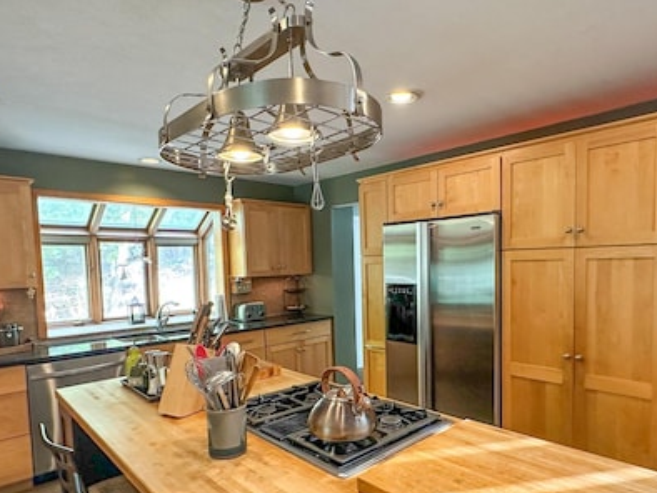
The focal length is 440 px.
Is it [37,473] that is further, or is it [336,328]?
[336,328]

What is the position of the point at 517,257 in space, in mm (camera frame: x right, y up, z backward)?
(1159, -74, -2602)

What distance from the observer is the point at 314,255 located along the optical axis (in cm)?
514

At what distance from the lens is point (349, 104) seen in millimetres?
1102

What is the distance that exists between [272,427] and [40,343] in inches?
111

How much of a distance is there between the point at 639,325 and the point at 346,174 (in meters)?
3.16

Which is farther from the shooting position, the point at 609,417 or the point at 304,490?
the point at 609,417

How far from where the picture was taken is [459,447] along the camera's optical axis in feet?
4.39

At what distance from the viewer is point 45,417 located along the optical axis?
3.09 metres

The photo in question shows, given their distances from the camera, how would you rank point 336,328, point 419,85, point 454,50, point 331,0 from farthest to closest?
point 336,328 → point 419,85 → point 454,50 → point 331,0

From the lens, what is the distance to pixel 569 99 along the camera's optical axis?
2554 mm

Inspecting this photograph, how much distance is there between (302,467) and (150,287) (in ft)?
12.1

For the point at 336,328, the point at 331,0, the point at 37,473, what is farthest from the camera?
the point at 336,328

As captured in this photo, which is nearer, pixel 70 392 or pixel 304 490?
pixel 304 490

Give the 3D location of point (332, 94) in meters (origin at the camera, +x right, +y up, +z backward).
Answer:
(0.02, 0.35, -1.09)

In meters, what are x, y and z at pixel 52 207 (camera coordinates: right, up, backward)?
(-2.33, 0.30, -3.98)

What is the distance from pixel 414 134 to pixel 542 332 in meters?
1.66

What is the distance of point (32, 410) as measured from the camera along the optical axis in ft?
9.94

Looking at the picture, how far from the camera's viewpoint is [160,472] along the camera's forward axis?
1.33 meters

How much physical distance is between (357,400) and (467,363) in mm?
1594

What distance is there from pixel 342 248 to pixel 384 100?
2571mm

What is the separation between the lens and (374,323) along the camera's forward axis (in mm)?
3547

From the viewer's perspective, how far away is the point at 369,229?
3.58 meters
